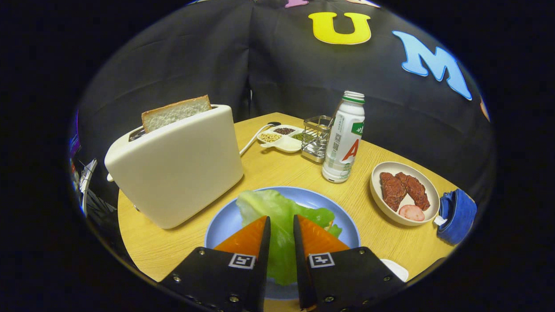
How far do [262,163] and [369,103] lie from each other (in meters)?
0.460

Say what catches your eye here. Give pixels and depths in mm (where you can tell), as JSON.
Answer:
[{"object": "blue cloth", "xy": [456, 215]}, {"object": "cream toaster", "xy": [180, 168], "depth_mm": 157}, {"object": "pale green lettuce leaf", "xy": [277, 213], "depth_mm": 145}, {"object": "blue plate", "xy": [222, 226], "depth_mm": 168}, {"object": "white bottle", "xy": [344, 142], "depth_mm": 229}, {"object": "wire rack", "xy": [317, 137]}]

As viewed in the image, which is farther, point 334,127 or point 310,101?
point 310,101

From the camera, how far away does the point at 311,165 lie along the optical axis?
336mm

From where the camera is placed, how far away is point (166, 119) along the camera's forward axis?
14.6 centimetres

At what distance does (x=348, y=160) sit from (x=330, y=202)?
105 mm

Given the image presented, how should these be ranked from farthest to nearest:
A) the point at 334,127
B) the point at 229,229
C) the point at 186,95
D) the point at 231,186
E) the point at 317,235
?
the point at 186,95 > the point at 231,186 > the point at 334,127 > the point at 229,229 > the point at 317,235

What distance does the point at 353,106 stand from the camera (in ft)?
0.649

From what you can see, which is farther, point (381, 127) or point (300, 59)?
point (300, 59)

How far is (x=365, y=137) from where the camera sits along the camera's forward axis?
490 millimetres

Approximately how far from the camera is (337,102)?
1.663ft

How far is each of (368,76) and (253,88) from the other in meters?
0.676

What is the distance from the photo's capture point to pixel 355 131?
212 millimetres

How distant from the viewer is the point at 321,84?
1.687 ft

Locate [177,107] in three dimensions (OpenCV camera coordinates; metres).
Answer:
(-0.145, -0.081, 0.156)

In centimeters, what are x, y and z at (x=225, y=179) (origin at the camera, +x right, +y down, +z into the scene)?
(-9.2, 4.8, 23.8)

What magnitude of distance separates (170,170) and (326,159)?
0.276 metres

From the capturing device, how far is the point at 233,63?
2.111 ft
